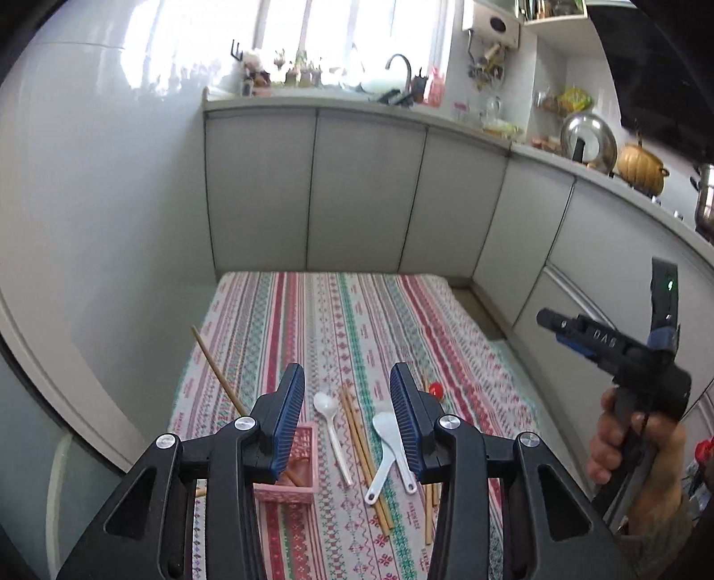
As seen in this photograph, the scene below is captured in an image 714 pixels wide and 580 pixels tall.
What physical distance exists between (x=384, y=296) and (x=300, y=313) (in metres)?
0.208

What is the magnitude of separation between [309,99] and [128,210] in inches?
26.21

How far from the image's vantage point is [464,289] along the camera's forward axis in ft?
4.397

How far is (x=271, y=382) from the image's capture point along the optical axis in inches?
16.58

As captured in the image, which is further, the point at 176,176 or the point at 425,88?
the point at 425,88

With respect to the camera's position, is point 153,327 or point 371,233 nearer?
point 153,327

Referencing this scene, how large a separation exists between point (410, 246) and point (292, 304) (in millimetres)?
727

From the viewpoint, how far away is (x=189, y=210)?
76.3cm

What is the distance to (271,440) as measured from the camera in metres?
0.073

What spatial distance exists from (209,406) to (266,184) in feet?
2.664

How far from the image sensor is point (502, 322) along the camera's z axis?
3.529 ft

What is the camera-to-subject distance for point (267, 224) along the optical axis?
39.58 inches

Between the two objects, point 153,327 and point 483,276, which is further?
point 483,276

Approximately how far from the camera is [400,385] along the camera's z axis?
10.3 cm

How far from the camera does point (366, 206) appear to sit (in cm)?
101.8

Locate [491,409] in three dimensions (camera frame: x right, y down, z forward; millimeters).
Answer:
(250, 189, 407)

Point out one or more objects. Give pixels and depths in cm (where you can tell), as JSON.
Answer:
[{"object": "pink basket", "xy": [292, 464]}, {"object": "counter", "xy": [357, 103], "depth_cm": 76.2}, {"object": "white spoon", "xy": [333, 435], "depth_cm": 35.4}]

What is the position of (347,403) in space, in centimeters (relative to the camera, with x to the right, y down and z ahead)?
(-0.2, 15.8, 40.4)
